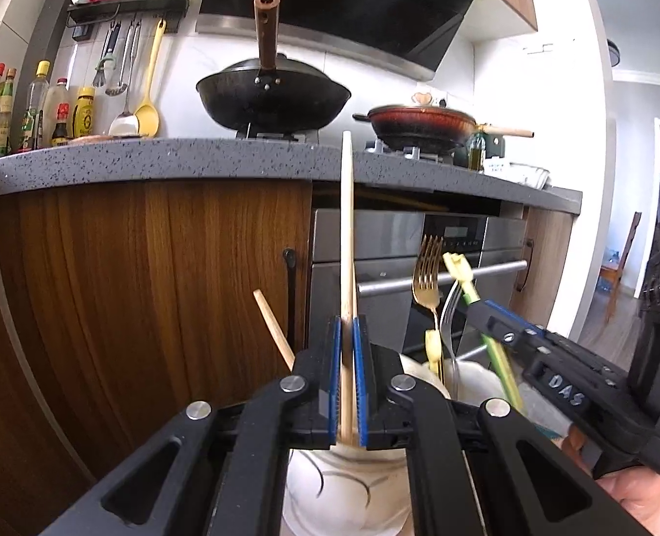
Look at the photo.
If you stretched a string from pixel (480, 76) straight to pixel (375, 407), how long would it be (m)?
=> 1.564 m
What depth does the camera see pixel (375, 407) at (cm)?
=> 7.3 cm
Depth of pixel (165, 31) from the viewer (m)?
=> 0.573 m
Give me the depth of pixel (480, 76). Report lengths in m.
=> 1.093 m
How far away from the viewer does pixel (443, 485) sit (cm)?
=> 4.4 cm
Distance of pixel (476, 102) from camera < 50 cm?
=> No
